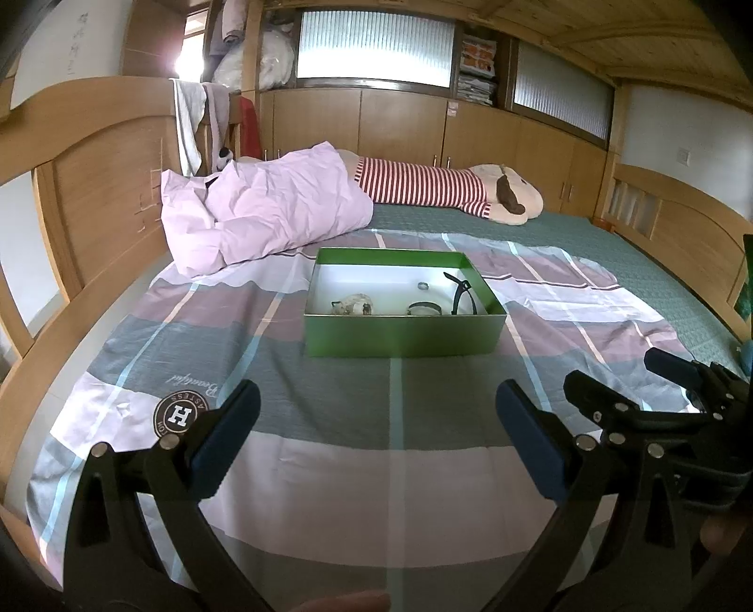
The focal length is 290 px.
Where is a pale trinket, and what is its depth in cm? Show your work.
Pixel: (353, 304)
Opposite edges: (331, 304), (372, 304)
Span in pixels = 372 - 331 = 41 px
Actual span ≈ 6.7 cm
Depth = focal length * actual span / span in pixels = 290 * 6.7 / 41 = 47.4 cm
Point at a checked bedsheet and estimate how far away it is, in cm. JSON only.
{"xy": [391, 452], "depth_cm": 27.4}
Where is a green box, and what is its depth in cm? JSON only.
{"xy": [404, 335], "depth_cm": 37.1}
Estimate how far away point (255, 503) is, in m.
0.204
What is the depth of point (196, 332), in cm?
39.1
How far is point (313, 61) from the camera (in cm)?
95.7
